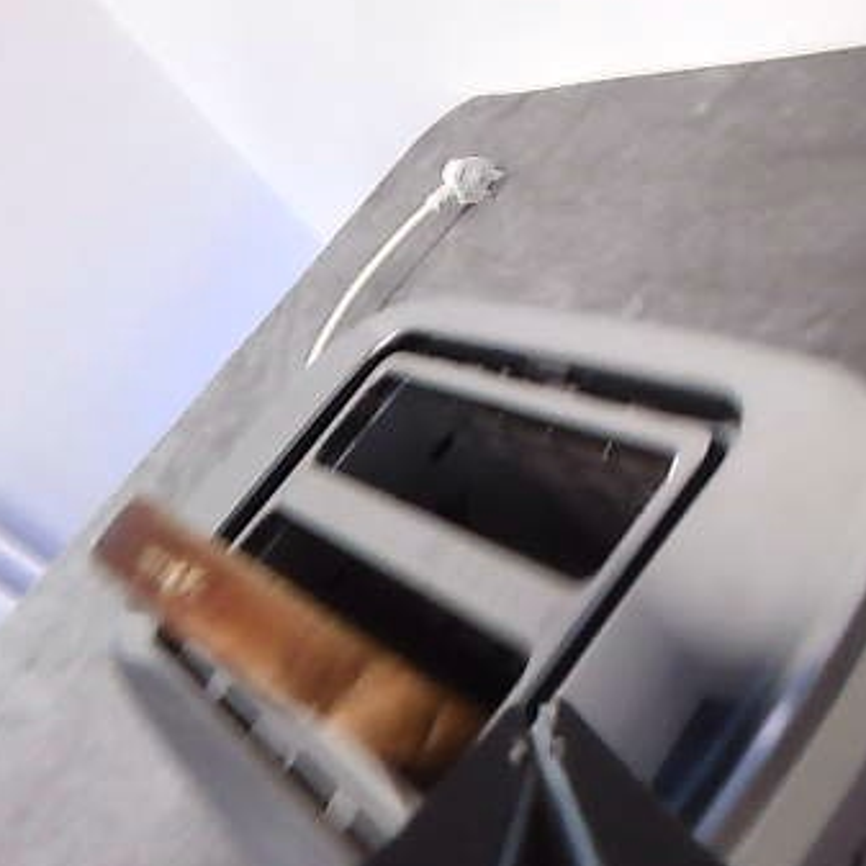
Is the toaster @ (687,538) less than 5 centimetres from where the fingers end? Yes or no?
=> no
